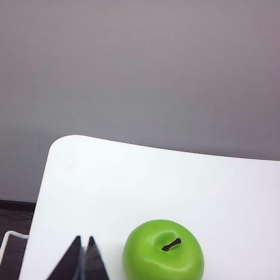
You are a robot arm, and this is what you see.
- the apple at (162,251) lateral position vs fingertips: Right 59 millimetres.
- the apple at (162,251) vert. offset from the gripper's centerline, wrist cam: Down 134 millimetres.
